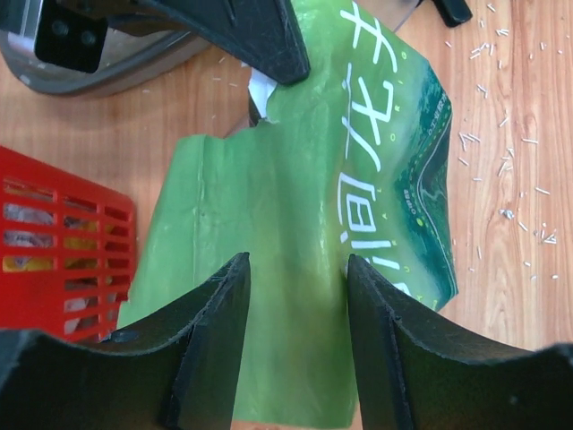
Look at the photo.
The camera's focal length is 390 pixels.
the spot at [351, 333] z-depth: 13.6 centimetres.
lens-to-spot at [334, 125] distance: 15.5 centimetres.
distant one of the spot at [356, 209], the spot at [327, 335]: The spot at [356, 209].
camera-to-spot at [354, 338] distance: 12.6 centimetres.
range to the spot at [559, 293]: 30.3 centimetres.
